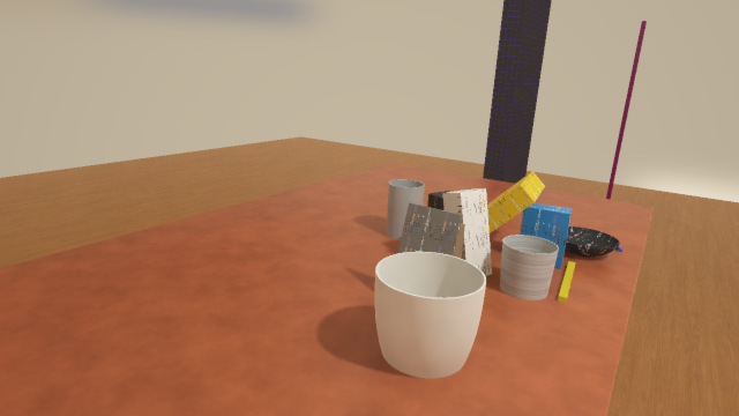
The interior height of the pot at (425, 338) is 12.1 cm.
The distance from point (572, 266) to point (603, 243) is 17.7 cm.
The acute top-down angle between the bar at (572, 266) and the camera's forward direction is 27°.
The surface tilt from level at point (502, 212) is 90°.
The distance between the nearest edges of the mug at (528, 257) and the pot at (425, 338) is 17.7 cm.
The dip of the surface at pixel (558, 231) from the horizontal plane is 90°.
